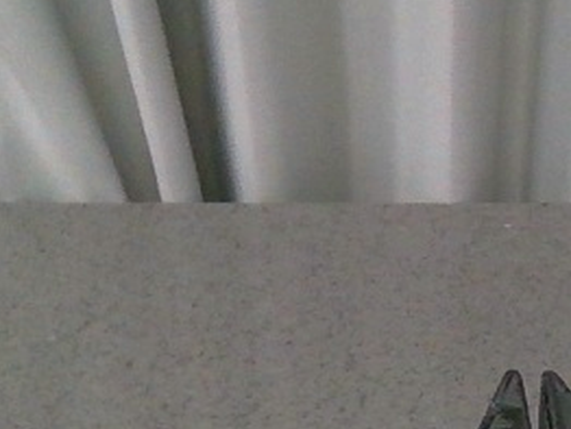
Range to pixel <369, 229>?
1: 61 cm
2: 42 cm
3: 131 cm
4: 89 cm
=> 1
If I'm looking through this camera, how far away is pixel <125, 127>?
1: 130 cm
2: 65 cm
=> 2
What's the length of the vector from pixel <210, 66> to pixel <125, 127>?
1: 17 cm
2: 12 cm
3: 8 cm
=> 3
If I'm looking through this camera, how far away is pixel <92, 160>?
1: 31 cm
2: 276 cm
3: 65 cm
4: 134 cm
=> 3
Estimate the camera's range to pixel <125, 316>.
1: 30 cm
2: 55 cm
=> 2
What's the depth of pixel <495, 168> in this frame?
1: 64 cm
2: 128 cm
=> 1
